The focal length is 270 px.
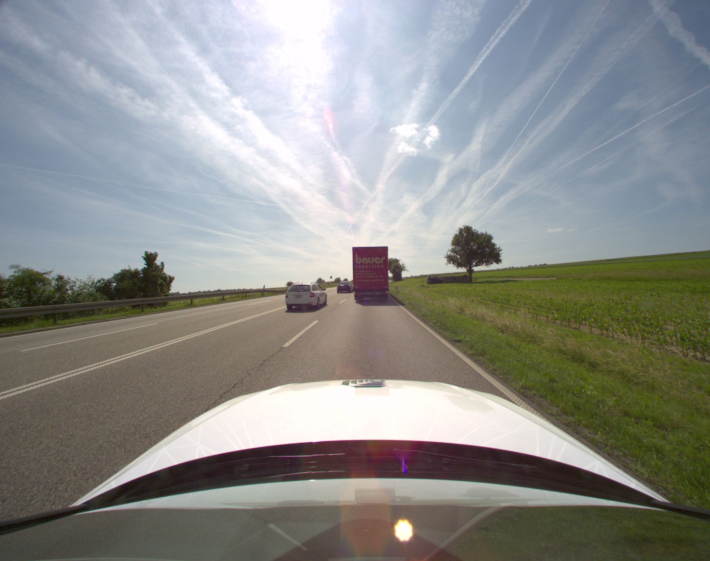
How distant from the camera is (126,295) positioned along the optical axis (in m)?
16.2

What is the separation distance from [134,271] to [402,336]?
18930 millimetres

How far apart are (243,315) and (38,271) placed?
984 centimetres

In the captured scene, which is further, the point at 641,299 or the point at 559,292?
the point at 559,292

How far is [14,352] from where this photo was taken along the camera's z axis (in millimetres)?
6425

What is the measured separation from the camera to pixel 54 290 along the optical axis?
12771 mm

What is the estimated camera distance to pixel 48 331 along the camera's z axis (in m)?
9.52

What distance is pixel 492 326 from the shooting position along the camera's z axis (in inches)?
316

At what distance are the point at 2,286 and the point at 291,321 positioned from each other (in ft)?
39.5

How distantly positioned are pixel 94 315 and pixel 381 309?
1496 cm

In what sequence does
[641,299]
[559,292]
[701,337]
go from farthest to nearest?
1. [559,292]
2. [641,299]
3. [701,337]

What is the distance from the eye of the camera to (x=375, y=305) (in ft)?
53.0

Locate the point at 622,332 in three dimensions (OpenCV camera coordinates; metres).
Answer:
(9.36, 1.88, 9.46)

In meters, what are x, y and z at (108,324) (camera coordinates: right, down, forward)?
(-10.46, 1.87, 11.05)

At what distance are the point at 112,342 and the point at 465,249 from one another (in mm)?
53908

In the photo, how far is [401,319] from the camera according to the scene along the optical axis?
33.6 ft

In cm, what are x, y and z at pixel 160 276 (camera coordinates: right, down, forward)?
(-1433, -17, 1910)

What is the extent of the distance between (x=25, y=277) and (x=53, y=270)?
3.26ft

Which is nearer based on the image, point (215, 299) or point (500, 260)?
point (215, 299)

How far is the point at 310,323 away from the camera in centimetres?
944

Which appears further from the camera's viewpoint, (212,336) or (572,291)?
(572,291)

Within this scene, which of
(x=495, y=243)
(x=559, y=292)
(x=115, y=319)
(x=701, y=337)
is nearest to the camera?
(x=701, y=337)

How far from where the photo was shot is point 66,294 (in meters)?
13.1
